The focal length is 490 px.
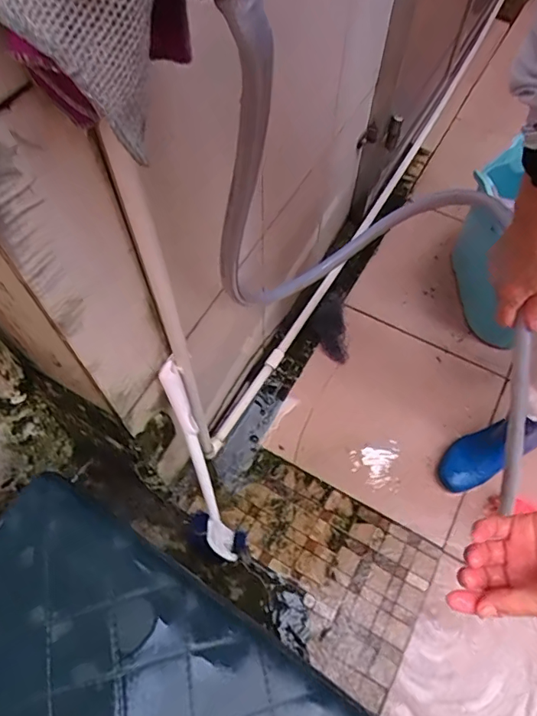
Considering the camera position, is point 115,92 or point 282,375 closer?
point 115,92

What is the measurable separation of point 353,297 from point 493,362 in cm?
33.4

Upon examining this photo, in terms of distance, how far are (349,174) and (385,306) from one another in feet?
1.03

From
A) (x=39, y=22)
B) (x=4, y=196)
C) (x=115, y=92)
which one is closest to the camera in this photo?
(x=39, y=22)

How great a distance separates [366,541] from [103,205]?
752mm

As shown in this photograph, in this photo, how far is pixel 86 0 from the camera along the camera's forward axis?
0.706 ft

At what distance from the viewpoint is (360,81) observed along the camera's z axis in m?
0.87

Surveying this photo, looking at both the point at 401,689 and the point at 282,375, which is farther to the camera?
the point at 282,375

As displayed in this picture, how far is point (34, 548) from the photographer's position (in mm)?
515

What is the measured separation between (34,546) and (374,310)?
857 millimetres

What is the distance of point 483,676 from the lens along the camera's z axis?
803mm

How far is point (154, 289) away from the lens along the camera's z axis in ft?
1.76

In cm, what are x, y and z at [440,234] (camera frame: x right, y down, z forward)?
(43.0, -30.8, 121.8)

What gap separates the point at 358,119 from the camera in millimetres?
957

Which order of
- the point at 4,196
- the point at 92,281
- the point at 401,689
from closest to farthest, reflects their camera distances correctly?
the point at 4,196, the point at 92,281, the point at 401,689

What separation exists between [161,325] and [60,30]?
0.38 m

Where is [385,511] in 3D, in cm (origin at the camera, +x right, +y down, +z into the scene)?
(22.4, 29.2, 93.2)

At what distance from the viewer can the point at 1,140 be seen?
0.975 ft

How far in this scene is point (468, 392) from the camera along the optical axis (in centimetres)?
102.6

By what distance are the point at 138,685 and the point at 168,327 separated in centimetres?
36.9

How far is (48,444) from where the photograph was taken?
83.6 cm

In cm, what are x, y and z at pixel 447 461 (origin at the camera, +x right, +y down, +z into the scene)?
(35.4, 20.5, 96.5)

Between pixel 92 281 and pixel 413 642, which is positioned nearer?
pixel 92 281
